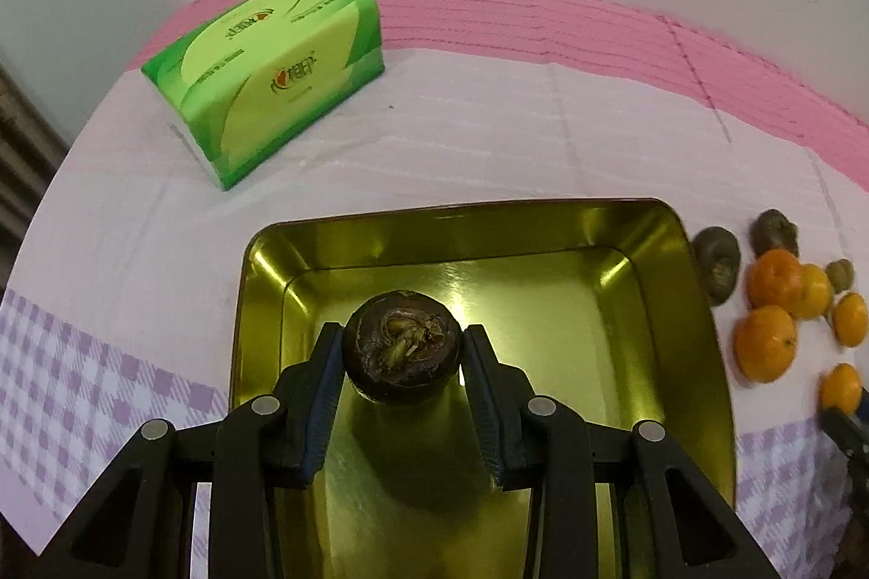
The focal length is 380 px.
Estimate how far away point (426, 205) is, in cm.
19.4
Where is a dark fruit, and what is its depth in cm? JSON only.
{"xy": [401, 350], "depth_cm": 10.7}
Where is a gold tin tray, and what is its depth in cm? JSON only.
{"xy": [586, 295], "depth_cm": 16.3}
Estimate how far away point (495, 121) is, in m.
0.218
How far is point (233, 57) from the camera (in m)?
0.171
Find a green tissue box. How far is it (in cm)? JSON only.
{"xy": [268, 66], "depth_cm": 17.5}
